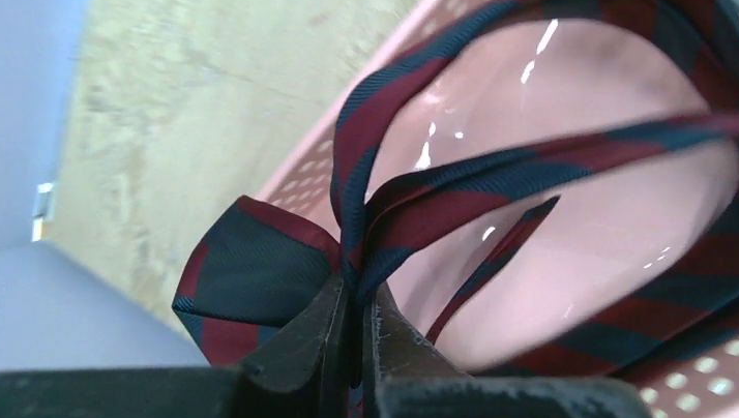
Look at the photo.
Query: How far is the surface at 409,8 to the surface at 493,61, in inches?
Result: I get 2.4 in.
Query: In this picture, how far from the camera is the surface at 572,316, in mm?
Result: It's roughly 258 mm from the lens.
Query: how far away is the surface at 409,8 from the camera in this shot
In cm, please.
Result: I'd estimate 26.6 cm.
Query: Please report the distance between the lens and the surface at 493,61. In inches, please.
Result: The depth is 9.8 in.
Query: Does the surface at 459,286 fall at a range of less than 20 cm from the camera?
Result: No
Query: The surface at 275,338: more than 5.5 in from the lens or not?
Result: No
